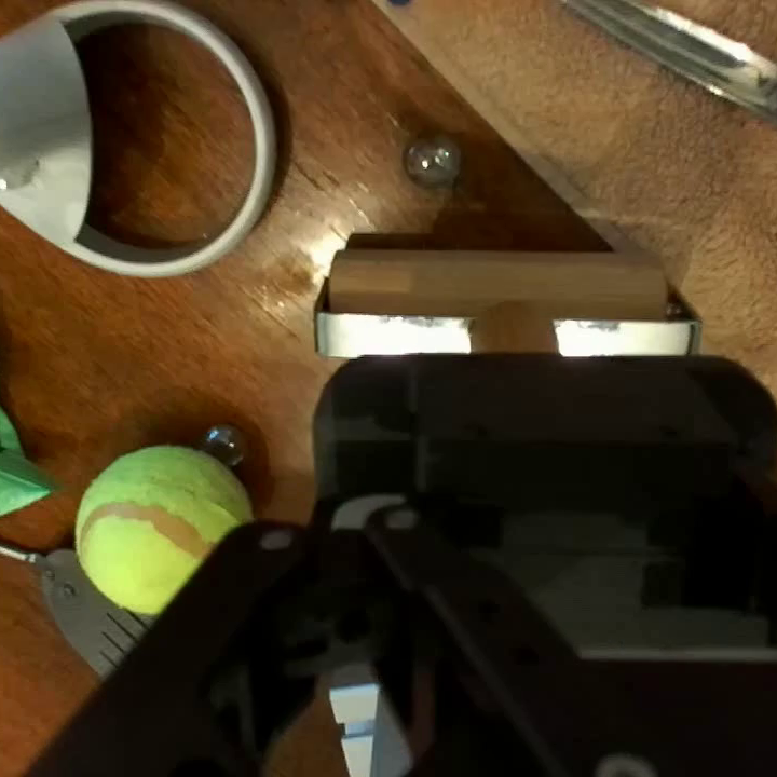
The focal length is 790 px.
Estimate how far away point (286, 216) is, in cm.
29.6
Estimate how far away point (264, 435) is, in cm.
32.4
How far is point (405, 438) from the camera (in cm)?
16.6
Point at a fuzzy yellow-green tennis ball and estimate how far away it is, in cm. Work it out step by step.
Location: (165, 500)
Edges: (92, 581), (213, 457)
Span in pixels = sqrt((213 - 92)^2 + (581 - 457)^2) = 173 px
Actual span ≈ 5.9 cm
Distance from the camera = focal length * actual span / span in pixels = 790 * 5.9 / 173 = 26.9 cm
